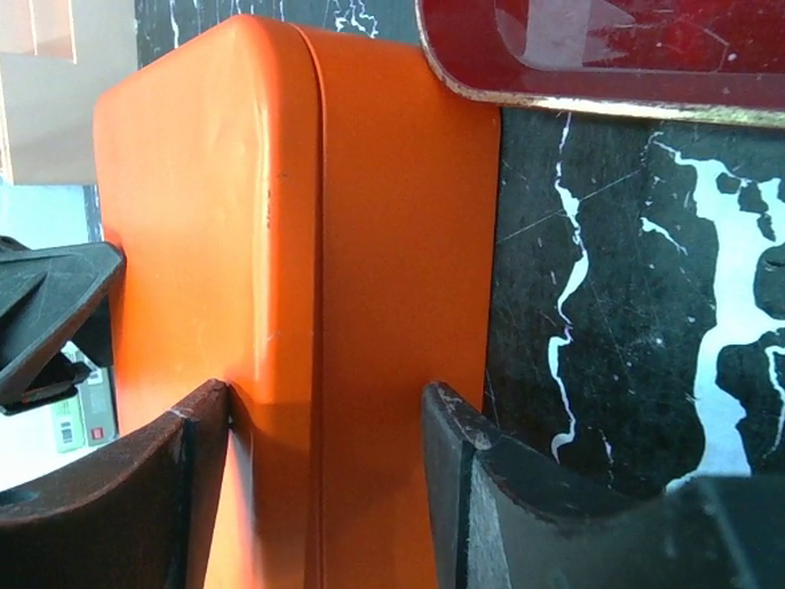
Query: The orange compartmented box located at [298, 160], left or right of the fingertips, and how much?
Result: Left 0.004 m
Query: Which side of the fingers is the dark red tray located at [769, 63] on, and how far over?
A. right 0.077 m
B. left 0.077 m
Result: A. right 0.077 m
Query: How far ahead of your fingertips is the orange compartmented box, counting only the way the gripper faces?
A. 0.021 m
B. 0.035 m
C. 0.058 m
D. 0.095 m
Result: A. 0.021 m
Query: Please tell me the depth of the dark red tray as seen from the camera.
A. 0.095 m
B. 0.136 m
C. 0.194 m
D. 0.277 m
Result: A. 0.095 m
